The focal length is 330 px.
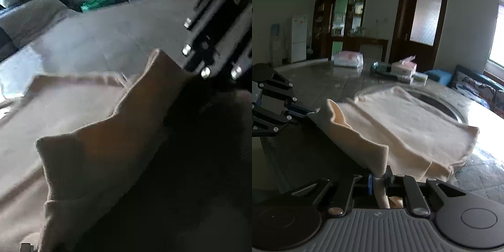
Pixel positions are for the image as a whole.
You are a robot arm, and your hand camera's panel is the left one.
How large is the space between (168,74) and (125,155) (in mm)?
61

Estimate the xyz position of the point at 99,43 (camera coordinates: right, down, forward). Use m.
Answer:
(-0.042, -0.147, 0.584)

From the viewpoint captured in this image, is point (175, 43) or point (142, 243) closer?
point (142, 243)

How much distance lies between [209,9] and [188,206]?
140 millimetres

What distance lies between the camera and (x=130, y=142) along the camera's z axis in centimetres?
19.7

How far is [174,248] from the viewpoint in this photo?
0.175m

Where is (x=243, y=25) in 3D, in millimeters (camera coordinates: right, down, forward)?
(76, -63, 195)

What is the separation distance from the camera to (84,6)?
2.495m

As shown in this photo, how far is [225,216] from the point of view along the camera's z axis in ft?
0.600

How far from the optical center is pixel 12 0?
2547mm

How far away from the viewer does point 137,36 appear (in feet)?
1.767

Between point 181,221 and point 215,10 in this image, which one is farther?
point 215,10

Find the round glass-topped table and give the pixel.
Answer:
(107, 35)

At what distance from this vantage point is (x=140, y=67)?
0.419m

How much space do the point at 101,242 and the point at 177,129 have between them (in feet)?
0.387

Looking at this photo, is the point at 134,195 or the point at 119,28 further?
the point at 119,28

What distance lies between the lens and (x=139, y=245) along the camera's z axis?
0.605 feet

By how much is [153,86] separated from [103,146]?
55 millimetres
